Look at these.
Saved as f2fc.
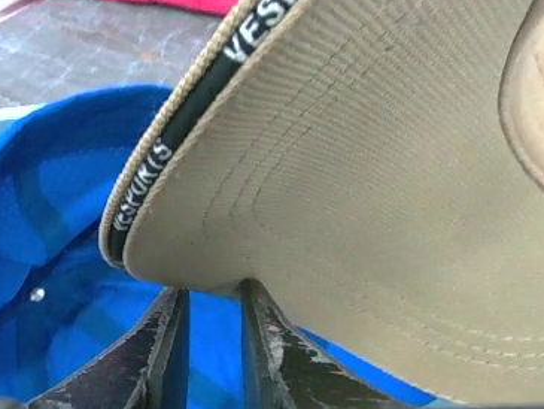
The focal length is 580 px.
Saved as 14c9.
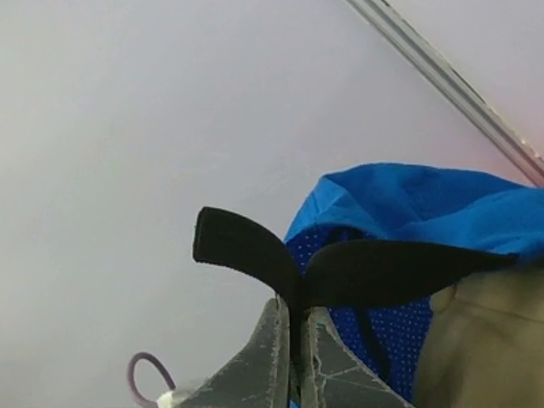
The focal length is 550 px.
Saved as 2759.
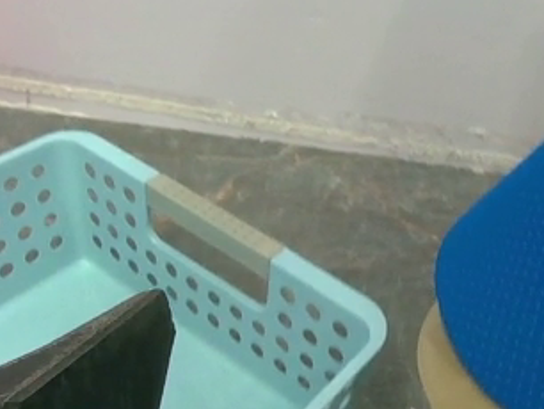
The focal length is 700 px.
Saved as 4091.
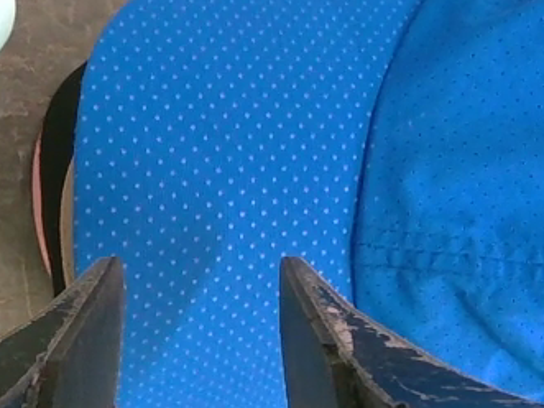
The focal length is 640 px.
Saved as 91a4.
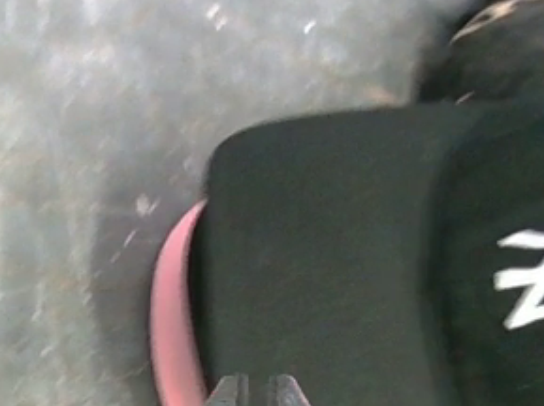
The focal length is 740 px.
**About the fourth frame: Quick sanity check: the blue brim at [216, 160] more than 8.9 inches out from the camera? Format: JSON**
{"result": false}

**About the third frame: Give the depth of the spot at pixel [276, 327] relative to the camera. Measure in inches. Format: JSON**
{"result_in": 12.7}

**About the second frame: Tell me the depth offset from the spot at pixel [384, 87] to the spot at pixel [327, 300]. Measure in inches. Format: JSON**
{"result_in": -29.5}

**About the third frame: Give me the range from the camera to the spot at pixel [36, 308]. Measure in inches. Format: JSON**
{"result_in": 15.3}

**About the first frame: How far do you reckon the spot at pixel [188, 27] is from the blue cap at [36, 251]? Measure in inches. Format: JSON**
{"result_in": 10.3}

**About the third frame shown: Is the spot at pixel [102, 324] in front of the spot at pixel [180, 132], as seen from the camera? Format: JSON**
{"result": true}

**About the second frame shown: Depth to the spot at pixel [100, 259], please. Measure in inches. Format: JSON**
{"result_in": 35.6}

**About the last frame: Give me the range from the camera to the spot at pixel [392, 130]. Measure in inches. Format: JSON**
{"result_in": 10.8}

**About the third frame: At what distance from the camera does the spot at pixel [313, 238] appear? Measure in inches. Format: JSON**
{"result_in": 17.4}

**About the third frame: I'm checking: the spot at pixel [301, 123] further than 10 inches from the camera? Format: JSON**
{"result": true}

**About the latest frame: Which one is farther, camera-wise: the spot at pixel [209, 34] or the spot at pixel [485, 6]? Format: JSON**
{"result": "spot at pixel [485, 6]"}

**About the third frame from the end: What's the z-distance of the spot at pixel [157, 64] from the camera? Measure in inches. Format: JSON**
{"result_in": 20.5}

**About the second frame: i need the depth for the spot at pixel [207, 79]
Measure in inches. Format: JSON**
{"result_in": 34.9}

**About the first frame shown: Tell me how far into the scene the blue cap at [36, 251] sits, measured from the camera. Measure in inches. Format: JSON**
{"result_in": 9.4}

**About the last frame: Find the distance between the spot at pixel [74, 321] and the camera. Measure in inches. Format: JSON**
{"result_in": 10.7}

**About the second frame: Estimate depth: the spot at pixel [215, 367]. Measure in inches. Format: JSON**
{"result_in": 36.2}

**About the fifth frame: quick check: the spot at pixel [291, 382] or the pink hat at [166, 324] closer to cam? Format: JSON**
{"result": "spot at pixel [291, 382]"}

